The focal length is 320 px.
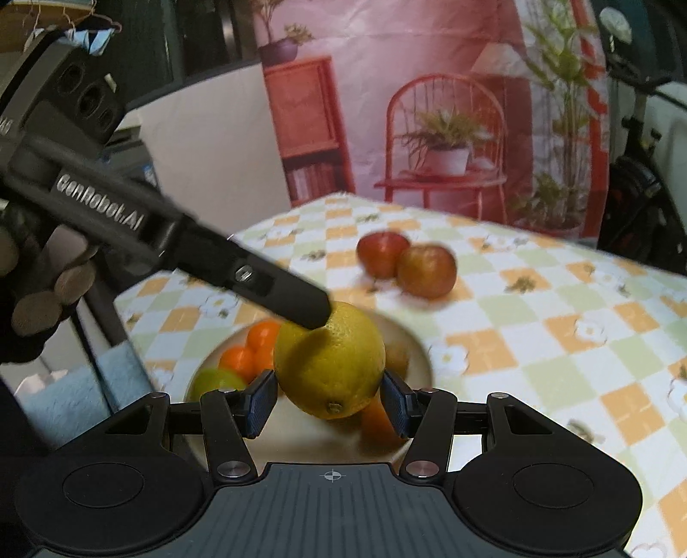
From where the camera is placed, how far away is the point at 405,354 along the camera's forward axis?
0.255 m

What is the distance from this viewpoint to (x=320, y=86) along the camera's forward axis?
804 millimetres

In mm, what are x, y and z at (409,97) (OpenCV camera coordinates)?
(243, -614, 810)

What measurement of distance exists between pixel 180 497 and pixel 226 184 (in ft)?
4.616

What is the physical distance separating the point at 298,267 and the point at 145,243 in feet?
1.250

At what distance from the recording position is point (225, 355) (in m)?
0.271

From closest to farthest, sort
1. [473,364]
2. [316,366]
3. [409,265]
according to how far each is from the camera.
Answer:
1. [316,366]
2. [473,364]
3. [409,265]

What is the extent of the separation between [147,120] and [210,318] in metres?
1.288

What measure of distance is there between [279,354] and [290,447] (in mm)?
114

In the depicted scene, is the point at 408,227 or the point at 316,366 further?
the point at 408,227

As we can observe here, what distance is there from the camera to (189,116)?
1.114 m

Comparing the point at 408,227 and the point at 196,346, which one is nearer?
the point at 196,346

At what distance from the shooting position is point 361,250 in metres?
0.380

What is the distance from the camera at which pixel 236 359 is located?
0.858ft

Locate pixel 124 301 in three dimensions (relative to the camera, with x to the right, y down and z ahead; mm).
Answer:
(-356, 3, 477)

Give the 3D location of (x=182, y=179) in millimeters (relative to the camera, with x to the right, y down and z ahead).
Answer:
(-660, -543, 1264)

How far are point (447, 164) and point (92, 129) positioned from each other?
1.007 m

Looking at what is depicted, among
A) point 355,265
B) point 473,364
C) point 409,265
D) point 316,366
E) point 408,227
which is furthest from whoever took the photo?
point 408,227

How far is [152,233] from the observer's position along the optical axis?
9.0 centimetres

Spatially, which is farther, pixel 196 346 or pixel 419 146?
pixel 419 146

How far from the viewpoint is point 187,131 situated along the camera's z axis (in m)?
1.147

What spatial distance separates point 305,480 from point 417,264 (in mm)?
292

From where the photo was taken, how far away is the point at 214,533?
4.0 centimetres
